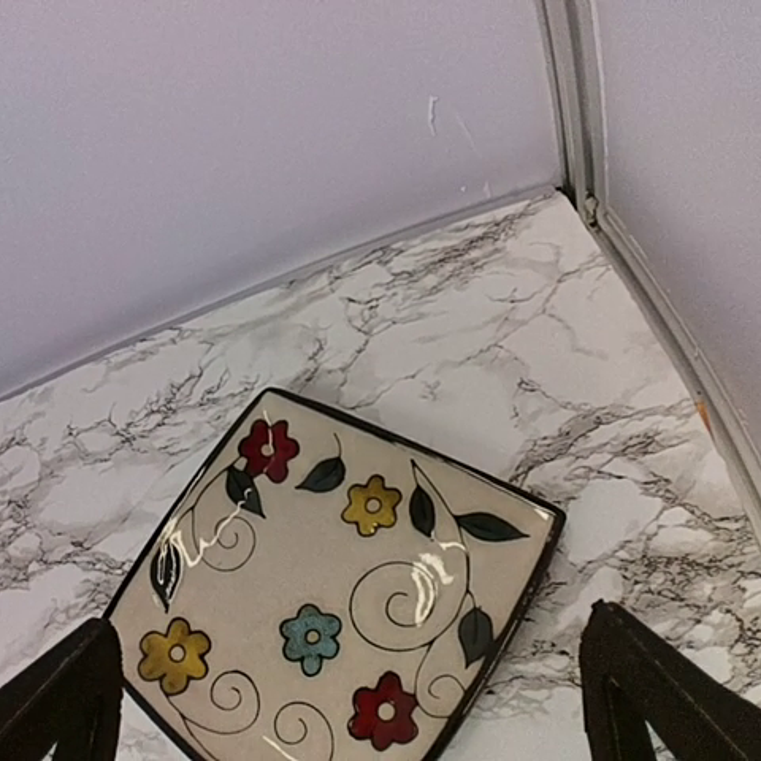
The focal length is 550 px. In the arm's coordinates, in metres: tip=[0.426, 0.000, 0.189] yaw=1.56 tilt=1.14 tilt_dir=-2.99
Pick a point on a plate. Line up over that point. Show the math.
Plate: pixel (321, 606)
Where the gripper would land: (462, 697)
Error right in the image ≈ -0.073 m
Error up in the image ≈ 0.055 m
Image right, in the arm's axes = (cos(yaw), sin(yaw)) = (cos(1.56), sin(1.56)) = (0.011, 1.000)
Image up, in the arm's axes = (-sin(yaw), cos(yaw)) = (-1.000, 0.011)
Move = error right × image right + error up × image up = -0.073 × (0.011, 1.000) + 0.055 × (-1.000, 0.011) = (-0.056, -0.072) m
Target = tip + move = (0.426, 0.000) + (-0.056, -0.072) = (0.370, -0.072) m
Distance to move = √((-0.056)² + (-0.072)²) = 0.091 m
Lined up before the move (within 0.02 m)? 0.091 ≥ 0.02, so no
